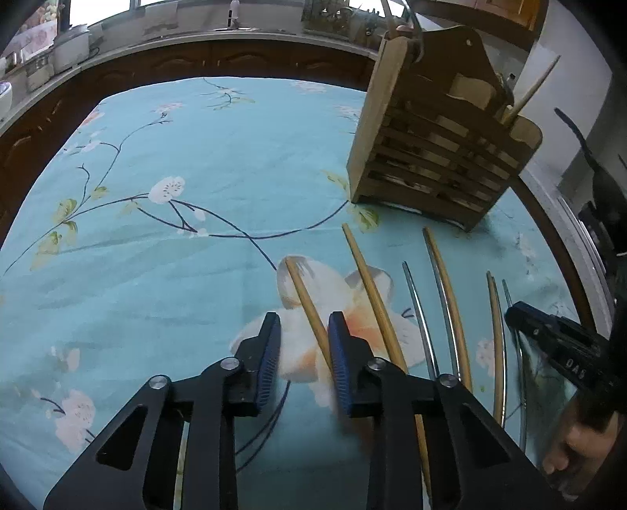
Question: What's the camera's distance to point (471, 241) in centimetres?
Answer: 20.2 centimeters.

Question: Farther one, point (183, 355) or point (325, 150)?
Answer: Point (325, 150).

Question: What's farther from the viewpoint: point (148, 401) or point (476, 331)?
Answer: Point (476, 331).

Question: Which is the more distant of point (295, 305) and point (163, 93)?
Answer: Point (163, 93).

